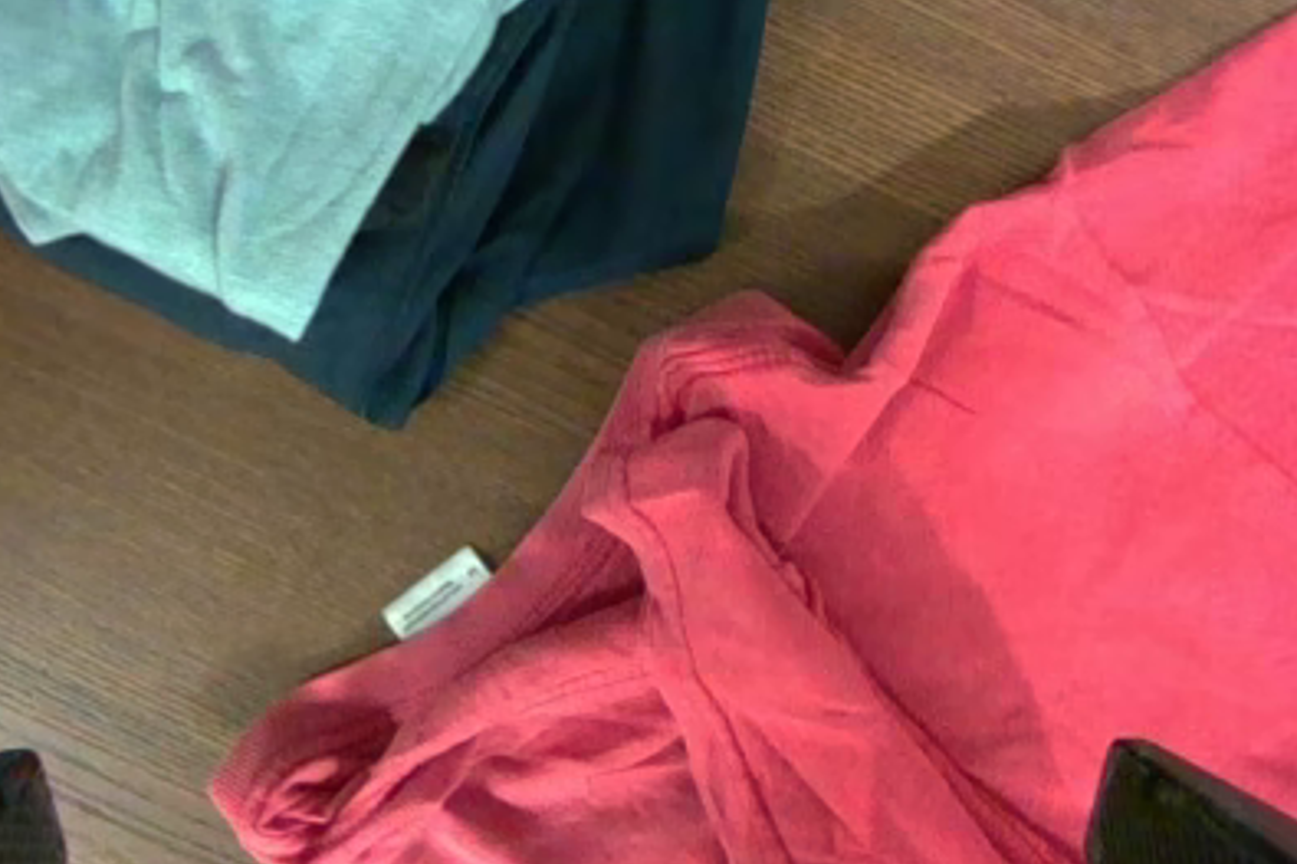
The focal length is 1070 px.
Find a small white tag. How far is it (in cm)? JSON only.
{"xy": [461, 573], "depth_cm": 31.5}
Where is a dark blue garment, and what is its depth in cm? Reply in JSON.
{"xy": [556, 192], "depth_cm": 28.5}
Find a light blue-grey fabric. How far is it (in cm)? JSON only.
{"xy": [169, 18], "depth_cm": 23.7}
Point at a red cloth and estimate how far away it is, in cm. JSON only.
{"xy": [1190, 494], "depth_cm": 30.1}
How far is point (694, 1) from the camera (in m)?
0.28
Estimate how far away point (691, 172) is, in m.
0.29
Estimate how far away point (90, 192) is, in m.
0.25
